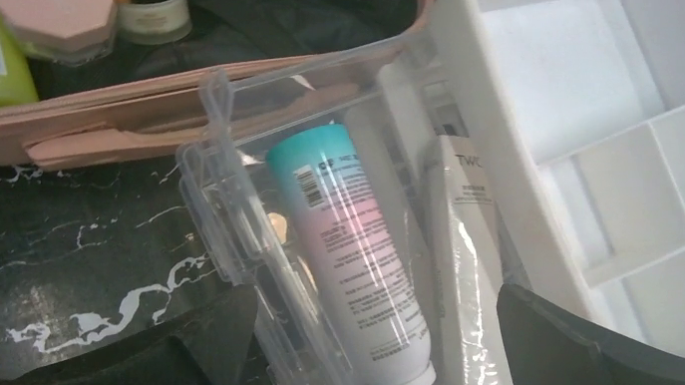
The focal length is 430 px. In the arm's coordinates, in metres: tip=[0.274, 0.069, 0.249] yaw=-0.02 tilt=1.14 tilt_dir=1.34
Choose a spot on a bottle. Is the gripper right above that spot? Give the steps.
Bottle: at (364, 286)
Spot straight below the gripper: (322, 305)
Gap right in the picture ≈ 0.017 m
Gap up in the picture ≈ 0.008 m
Picture right, in the arm's axes = (cos(yaw), sin(yaw)) = (cos(-0.02), sin(-0.02)) = (1.000, -0.020)
Picture up, in the arm's axes = (-sin(yaw), cos(yaw)) = (0.020, 1.000)
Move = gap right * picture right + gap up * picture up = 0.017 * (1.000, -0.020) + 0.008 * (0.020, 1.000) = (0.017, 0.008) m
New position = tip + move = (0.274, 0.069) + (0.017, 0.008) = (0.291, 0.077) m
Length of the move = sqrt(0.017^2 + 0.008^2) = 0.019 m
Lined up (within 0.02 m)? 0.019 < 0.02, so yes
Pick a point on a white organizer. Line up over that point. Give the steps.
White organizer: at (628, 94)
Spot straight below the gripper: (322, 305)
Gap right in the picture ≈ 0.183 m
Gap up in the picture ≈ 0.133 m
Picture right, in the arm's axes = (cos(yaw), sin(yaw)) = (cos(-0.02), sin(-0.02)) = (1.000, -0.020)
Picture up, in the arm's axes = (-sin(yaw), cos(yaw)) = (0.020, 1.000)
Move = gap right * picture right + gap up * picture up = 0.183 * (1.000, -0.020) + 0.133 * (0.020, 1.000) = (0.186, 0.129) m
New position = tip + move = (0.274, 0.069) + (0.186, 0.129) = (0.460, 0.198) m
Length of the move = sqrt(0.186^2 + 0.129^2) = 0.226 m
Lined up to begin with (within 0.02 m)? 0.226 >= 0.02, so no
